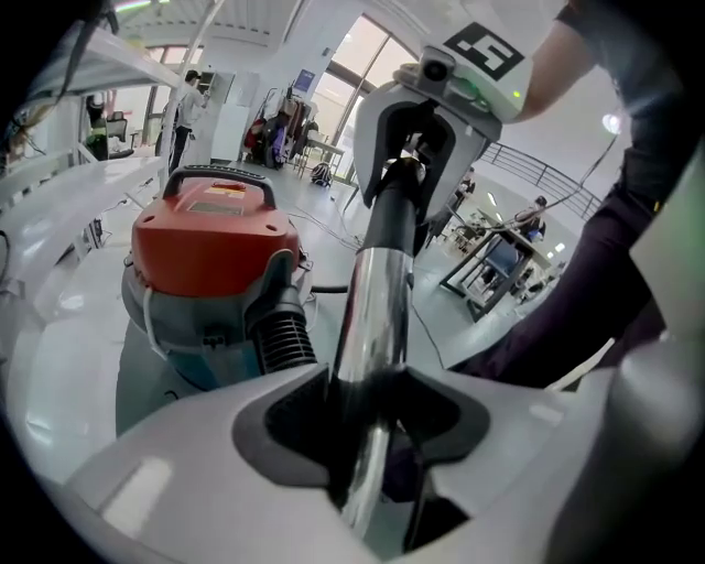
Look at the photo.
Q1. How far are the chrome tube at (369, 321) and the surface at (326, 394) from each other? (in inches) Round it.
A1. About 2 inches.

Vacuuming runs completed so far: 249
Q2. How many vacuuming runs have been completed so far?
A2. 249 runs

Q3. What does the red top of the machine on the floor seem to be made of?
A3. Hard plastic

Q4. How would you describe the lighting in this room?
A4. Bright, with daylight from windows

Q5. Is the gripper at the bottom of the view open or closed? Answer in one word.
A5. Closed

